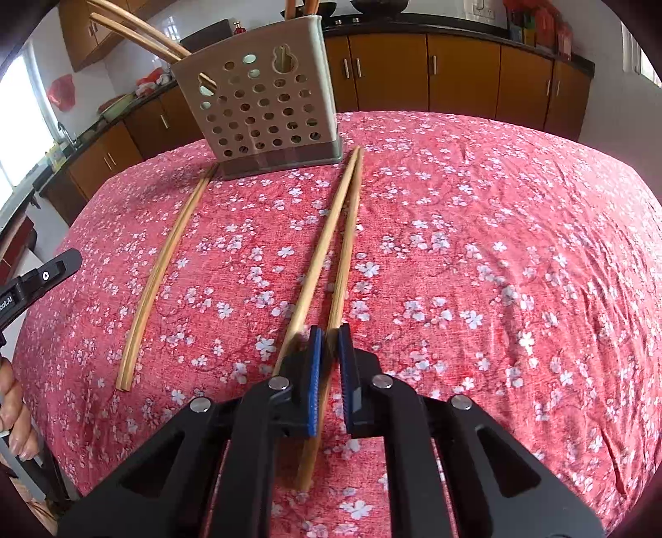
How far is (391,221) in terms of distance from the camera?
0.568 ft

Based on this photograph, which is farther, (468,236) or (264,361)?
(468,236)

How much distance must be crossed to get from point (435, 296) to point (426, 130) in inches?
8.74

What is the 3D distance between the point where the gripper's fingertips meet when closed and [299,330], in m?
0.02

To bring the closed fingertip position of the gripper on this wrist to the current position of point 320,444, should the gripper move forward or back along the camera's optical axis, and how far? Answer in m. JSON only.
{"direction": "back", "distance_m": 0.030}

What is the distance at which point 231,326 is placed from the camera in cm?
14.4

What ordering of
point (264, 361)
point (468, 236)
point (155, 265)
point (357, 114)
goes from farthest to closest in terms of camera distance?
1. point (357, 114)
2. point (155, 265)
3. point (468, 236)
4. point (264, 361)

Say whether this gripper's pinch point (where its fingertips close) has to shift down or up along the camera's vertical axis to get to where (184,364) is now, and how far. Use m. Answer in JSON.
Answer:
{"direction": "down", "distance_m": 0.023}

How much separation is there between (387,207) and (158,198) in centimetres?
28.2

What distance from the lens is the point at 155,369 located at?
13.1 centimetres

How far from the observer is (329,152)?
225mm

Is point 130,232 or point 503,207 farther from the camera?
point 130,232

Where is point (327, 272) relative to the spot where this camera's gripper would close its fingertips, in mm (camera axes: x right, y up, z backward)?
(-3, 35, -27)

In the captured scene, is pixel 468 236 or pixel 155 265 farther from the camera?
pixel 155 265

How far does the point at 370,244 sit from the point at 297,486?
0.479 feet

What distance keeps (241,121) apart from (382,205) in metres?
0.15

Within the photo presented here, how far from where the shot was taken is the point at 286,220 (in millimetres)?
191

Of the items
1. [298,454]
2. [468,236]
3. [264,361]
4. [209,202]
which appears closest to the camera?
[298,454]

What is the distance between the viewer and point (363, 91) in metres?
1.06

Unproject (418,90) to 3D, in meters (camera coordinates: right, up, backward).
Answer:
(0.448, 0.915, -1.017)

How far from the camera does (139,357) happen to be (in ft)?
0.45

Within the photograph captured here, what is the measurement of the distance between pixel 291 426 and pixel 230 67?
237mm

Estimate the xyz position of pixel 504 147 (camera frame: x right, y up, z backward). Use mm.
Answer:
(204, 143, -224)

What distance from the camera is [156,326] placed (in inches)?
6.01

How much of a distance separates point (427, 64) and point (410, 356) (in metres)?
1.37

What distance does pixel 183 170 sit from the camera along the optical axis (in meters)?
0.30

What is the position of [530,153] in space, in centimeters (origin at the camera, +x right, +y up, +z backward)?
(24.2, 14.0, -21.4)
